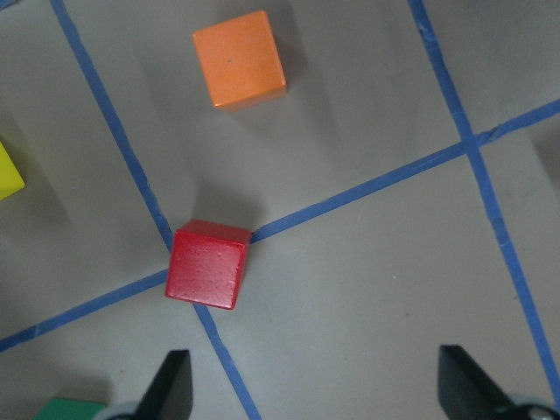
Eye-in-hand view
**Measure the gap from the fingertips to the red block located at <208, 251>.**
Close to 5.3 in.

